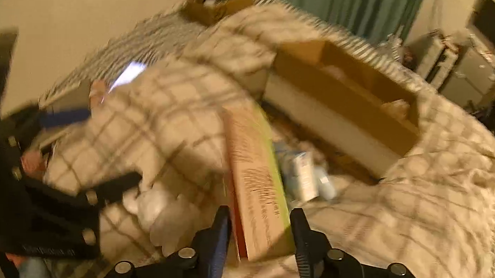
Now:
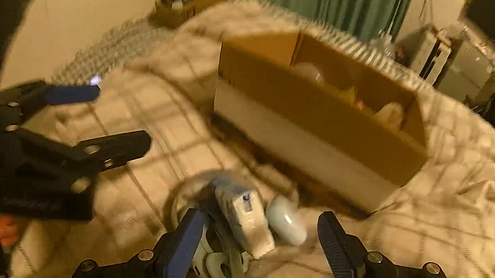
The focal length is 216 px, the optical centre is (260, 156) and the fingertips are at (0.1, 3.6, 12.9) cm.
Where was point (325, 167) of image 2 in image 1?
[349, 143]
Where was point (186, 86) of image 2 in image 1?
[241, 77]
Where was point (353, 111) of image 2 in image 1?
[370, 103]
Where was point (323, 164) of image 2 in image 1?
[348, 140]
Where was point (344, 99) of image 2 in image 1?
[361, 93]
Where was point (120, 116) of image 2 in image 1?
[192, 98]
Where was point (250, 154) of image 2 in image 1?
[292, 133]
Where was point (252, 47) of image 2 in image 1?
[297, 52]
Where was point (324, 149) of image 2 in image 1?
[349, 129]
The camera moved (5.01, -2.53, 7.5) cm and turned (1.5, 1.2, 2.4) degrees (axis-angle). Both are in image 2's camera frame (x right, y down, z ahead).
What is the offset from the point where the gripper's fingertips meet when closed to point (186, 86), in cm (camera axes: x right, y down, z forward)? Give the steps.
Match in image 1: (241, 77)
Lens distortion: too large to triangulate
Depth by eye ~ 25.6 cm
Right of the camera ~ -9.6 cm
Down from the camera ~ -9.1 cm
Offset = (right, down, depth) - fingertips = (-9.6, -9.1, 25.6) - (0.1, 3.6, 12.9) = (-9.7, -12.7, 12.7) cm
Between the fingers? no
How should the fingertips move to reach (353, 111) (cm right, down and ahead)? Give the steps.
Match in image 1: (370, 103)
Lens distortion: too large to triangulate
Depth by eye ~ 15.3 cm
Right of the camera ~ 7.1 cm
Down from the camera ~ -3.5 cm
Offset = (right, down, depth) - fingertips = (7.1, -3.5, 15.3) - (0.1, 3.6, 12.9) = (7.0, -7.1, 2.4) cm
Between the fingers? no
